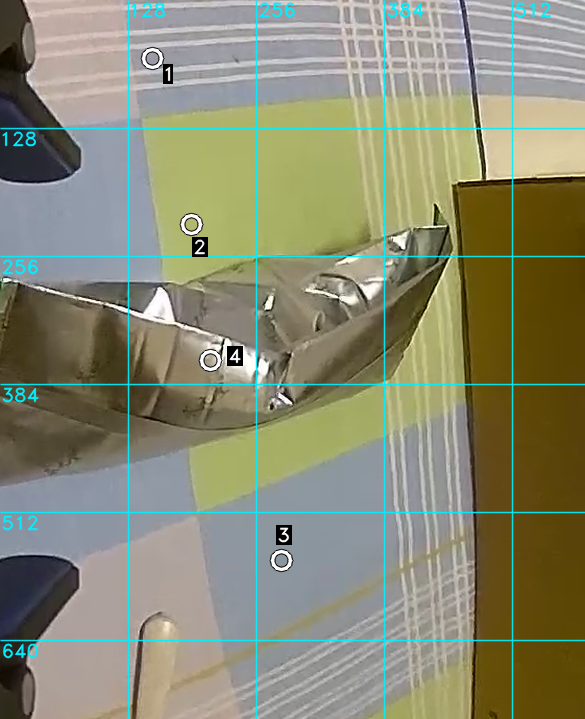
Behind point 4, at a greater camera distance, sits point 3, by 105 millimeters.
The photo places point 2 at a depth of 273 millimeters.
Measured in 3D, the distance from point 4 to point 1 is 117 millimeters.
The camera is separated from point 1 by 254 millimeters.
